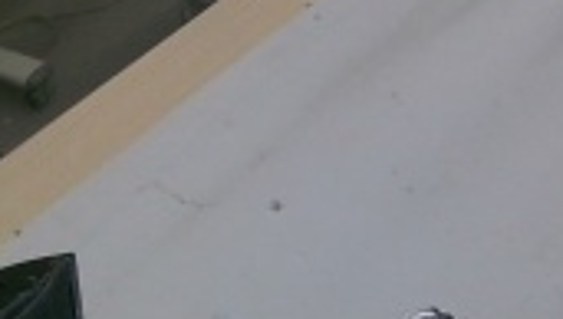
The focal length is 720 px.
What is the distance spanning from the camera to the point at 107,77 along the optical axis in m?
1.53

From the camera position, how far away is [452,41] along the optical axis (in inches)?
14.36

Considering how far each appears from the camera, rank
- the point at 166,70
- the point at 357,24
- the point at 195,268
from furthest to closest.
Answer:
the point at 166,70 > the point at 357,24 > the point at 195,268

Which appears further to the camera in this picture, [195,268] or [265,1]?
[265,1]

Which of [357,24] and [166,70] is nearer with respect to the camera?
[357,24]

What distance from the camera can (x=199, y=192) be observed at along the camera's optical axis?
0.33 metres

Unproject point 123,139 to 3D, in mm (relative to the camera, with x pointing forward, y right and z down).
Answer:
(364, -77, -9)

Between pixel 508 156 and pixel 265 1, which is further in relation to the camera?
pixel 265 1

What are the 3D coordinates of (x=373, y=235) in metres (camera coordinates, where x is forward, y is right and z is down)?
(0.287, 0.038, 0.031)

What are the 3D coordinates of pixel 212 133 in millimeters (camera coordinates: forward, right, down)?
(354, -32, -12)

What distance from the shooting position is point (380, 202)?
29.9 centimetres

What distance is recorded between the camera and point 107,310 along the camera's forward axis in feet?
0.95

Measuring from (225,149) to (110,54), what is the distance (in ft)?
4.29

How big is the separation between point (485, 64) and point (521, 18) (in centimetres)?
4.1

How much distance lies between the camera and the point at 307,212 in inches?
11.94

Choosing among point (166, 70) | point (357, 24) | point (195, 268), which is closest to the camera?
point (195, 268)

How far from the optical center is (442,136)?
1.044ft

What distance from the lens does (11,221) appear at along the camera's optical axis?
338mm

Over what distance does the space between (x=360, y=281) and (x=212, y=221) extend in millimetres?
74

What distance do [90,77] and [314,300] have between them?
135.3 centimetres

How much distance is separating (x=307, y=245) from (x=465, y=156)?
0.262 feet

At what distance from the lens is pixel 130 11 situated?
169.2 centimetres

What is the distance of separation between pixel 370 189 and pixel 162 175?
99 millimetres
